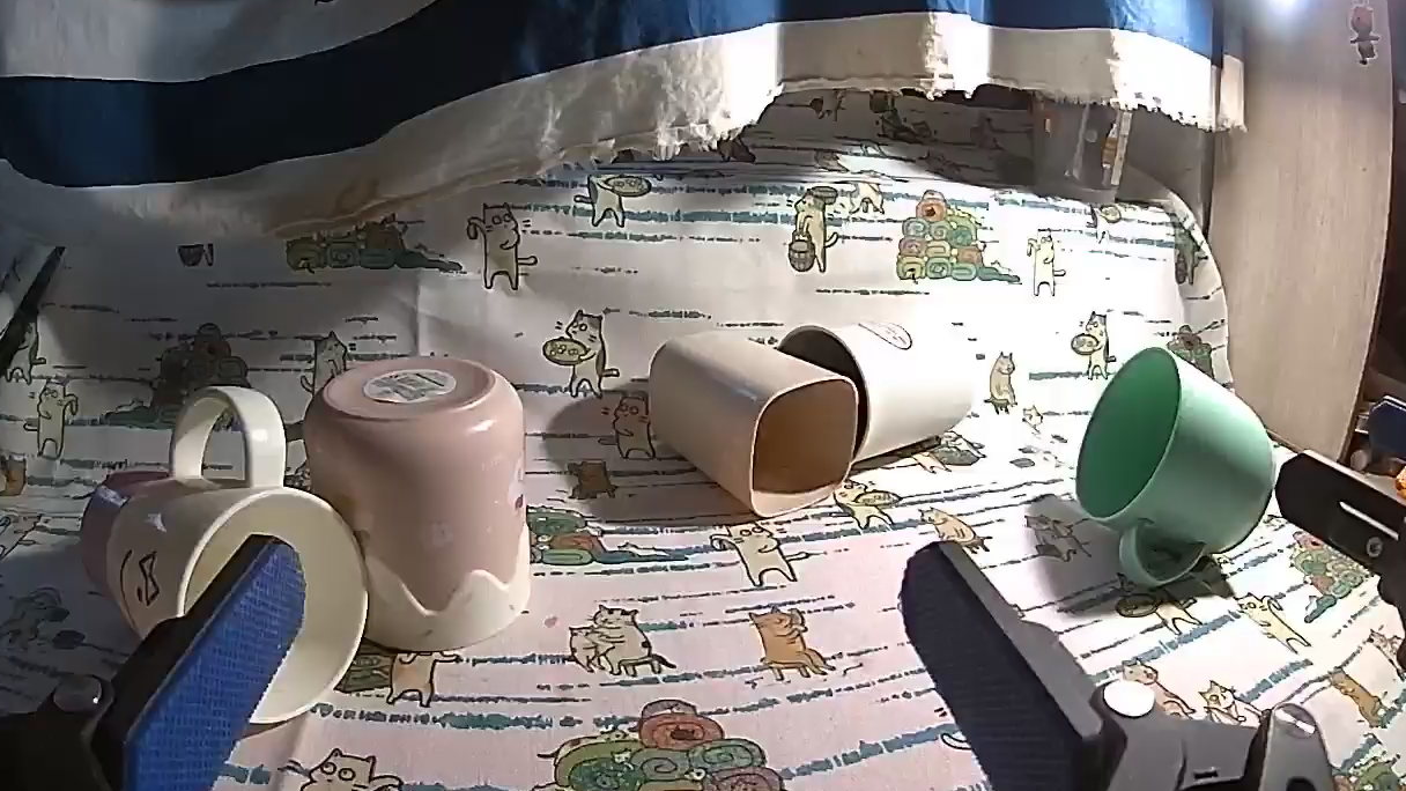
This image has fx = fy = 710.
Which vertical edge of the frame is the closest one to the white cup located at (919, 385), right or left?
right
If the white cup located at (919, 385) were pushed directly toward the centre of the photo, which way would it move in the image, left or right?
left
